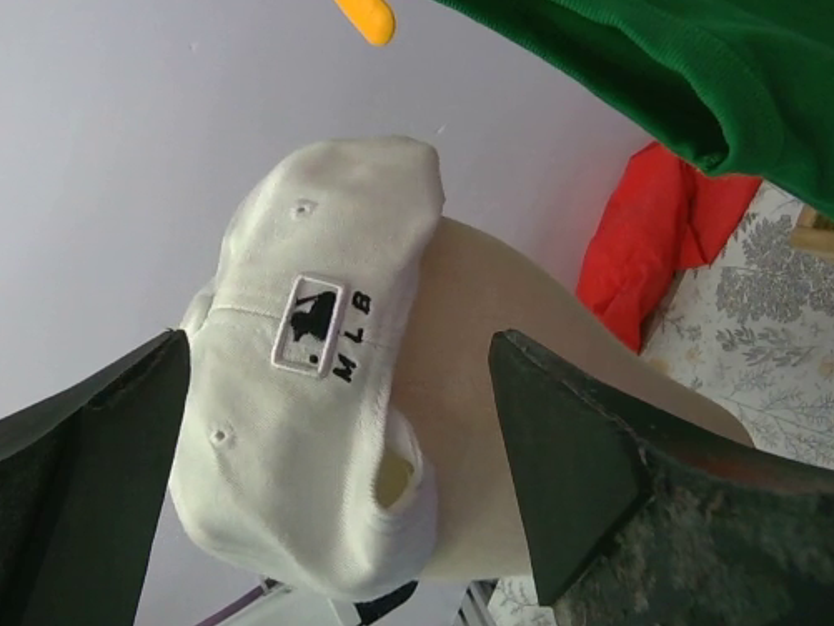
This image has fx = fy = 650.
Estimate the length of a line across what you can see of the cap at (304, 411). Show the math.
Physical span ≈ 15.5 cm
Edges: (300, 587), (311, 146)
Span in pixels = √((311 − 300)² + (587 − 146)²) = 441 px
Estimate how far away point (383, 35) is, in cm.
22.0
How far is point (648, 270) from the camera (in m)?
0.691
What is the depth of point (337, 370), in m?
0.199
